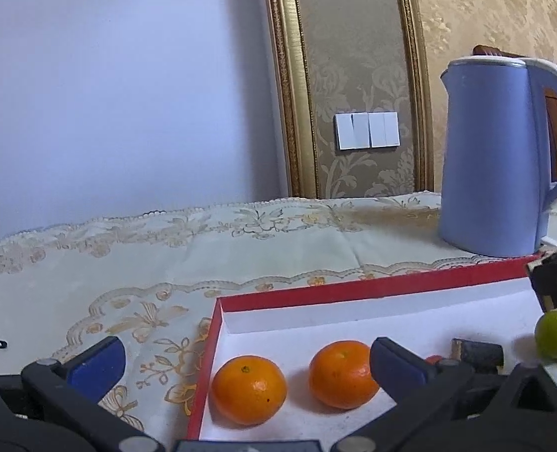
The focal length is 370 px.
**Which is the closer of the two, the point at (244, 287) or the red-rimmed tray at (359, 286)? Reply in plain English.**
Of the point at (244, 287) and the red-rimmed tray at (359, 286), the one in front from the camera's view is the red-rimmed tray at (359, 286).

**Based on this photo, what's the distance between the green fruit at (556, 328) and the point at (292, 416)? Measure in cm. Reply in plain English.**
The real-world distance between the green fruit at (556, 328) and the point at (292, 416) is approximately 20 cm.

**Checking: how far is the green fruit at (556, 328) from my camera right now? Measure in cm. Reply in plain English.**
The distance from the camera to the green fruit at (556, 328) is 21 cm.

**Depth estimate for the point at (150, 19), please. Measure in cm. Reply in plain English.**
The range from the camera to the point at (150, 19) is 81 cm.

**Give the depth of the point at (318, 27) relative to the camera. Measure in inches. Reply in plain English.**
The distance between the lens and the point at (318, 27) is 32 in.

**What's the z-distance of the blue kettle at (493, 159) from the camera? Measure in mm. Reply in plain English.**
The distance between the lens and the blue kettle at (493, 159) is 366 mm.

